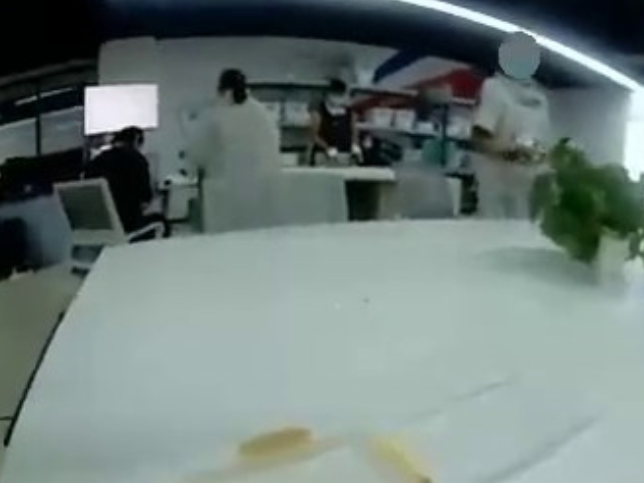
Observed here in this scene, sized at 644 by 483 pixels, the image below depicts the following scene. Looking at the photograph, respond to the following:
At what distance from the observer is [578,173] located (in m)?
0.78

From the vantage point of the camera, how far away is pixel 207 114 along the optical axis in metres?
2.38

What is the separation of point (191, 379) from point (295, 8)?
4942mm

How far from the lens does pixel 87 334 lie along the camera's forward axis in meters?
0.55

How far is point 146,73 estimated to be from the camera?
448.9 centimetres

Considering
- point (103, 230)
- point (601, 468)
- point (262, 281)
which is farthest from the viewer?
point (103, 230)

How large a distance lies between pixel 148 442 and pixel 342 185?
1112mm

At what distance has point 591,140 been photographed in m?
4.97

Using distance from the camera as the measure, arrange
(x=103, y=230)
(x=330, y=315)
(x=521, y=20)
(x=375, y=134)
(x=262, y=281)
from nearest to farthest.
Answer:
(x=330, y=315), (x=262, y=281), (x=103, y=230), (x=521, y=20), (x=375, y=134)

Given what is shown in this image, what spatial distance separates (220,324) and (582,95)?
20.902 feet

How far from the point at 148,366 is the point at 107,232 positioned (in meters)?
1.88

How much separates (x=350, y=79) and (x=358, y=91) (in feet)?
0.68

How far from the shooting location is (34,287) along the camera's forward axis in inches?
119.63

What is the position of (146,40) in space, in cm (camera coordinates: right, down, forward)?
(-219.2, -257.7, 442.2)

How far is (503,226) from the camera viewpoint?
1.36 metres

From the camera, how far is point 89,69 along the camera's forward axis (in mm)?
4328

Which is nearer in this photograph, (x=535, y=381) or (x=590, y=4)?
(x=535, y=381)

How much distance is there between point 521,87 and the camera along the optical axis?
66.40 inches

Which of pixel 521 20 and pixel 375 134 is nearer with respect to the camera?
pixel 521 20

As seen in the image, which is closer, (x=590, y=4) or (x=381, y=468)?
(x=381, y=468)

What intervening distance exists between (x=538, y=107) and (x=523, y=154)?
1.029 feet

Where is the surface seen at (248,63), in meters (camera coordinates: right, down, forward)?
(-0.961, -2.280, 4.914)

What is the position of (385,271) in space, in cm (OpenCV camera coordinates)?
(12.5, 5.9, 81.5)
